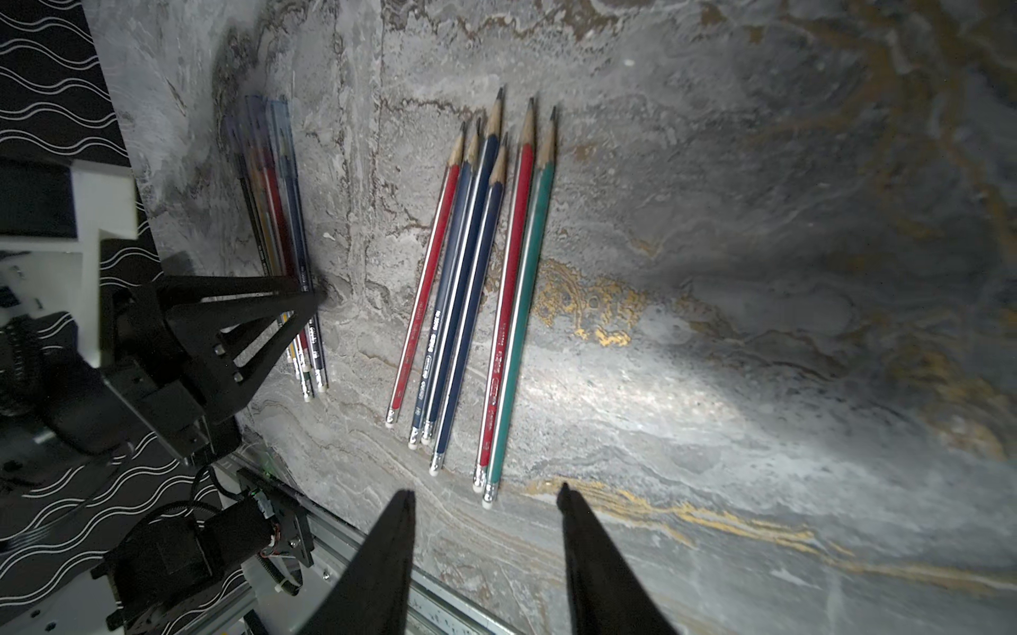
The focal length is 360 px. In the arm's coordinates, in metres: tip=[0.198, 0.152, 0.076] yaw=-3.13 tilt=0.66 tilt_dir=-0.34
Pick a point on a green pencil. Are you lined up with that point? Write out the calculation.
Green pencil: pixel (545, 160)
Going straight down, the gripper lands at: (593, 405)
Error right in the picture ≈ -0.025 m
Error up in the picture ≈ 0.092 m
Picture right, in the arm's axes = (cos(yaw), sin(yaw)) = (cos(-3.13), sin(-3.13)) = (-1.000, -0.012)
Picture up, in the arm's axes = (-sin(yaw), cos(yaw)) = (0.012, -1.000)
Move = error right · picture right + error up · picture up = -0.025 · (-1.000, -0.012) + 0.092 · (0.012, -1.000) = (0.026, -0.092) m
Target = tip + move = (0.198, 0.152) + (0.026, -0.092) = (0.224, 0.060) m
Length of the move = √(0.026² + (-0.092)²) = 0.096 m
Lined up (within 0.02 m)? 0.096 ≥ 0.02, so no
